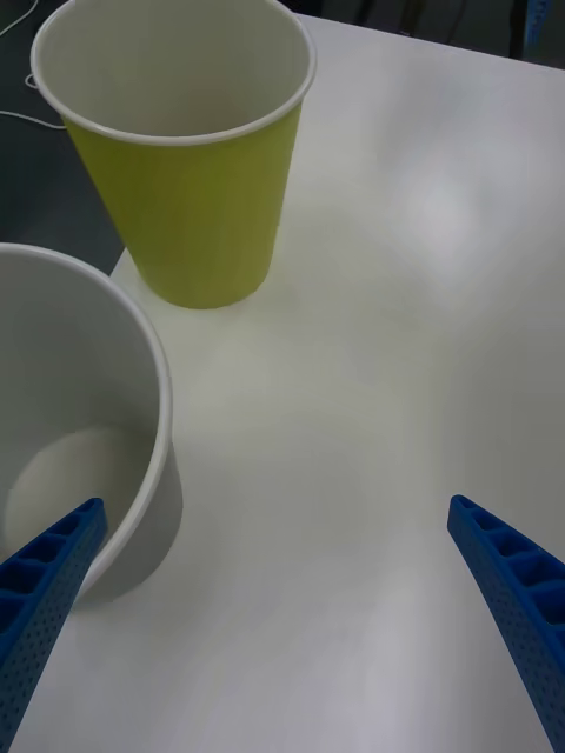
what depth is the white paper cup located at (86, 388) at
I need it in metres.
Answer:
0.383
